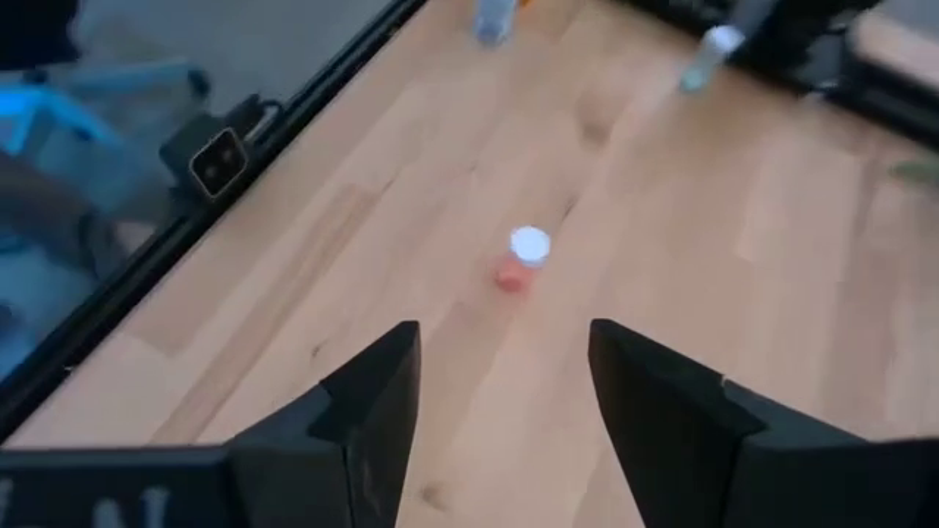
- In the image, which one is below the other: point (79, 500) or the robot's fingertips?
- Point (79, 500) appears below the robot's fingertips in the image.
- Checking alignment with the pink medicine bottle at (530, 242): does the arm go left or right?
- To line up with the pink medicine bottle at (530, 242), the gripper must shift right.
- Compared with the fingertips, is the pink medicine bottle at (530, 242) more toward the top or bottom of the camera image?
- The pink medicine bottle at (530, 242) is nearer the top of the camera image than the fingertips.
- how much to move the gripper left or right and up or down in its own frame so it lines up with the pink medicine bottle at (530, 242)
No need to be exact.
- The alignment correction needed for the pink medicine bottle at (530, 242) in gripper coordinates is 3 centimeters right and 5 centimeters down.
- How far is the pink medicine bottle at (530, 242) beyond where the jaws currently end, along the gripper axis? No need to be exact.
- In the gripper's forward direction, the gap from the tips to the pink medicine bottle at (530, 242) measures 21 centimeters.
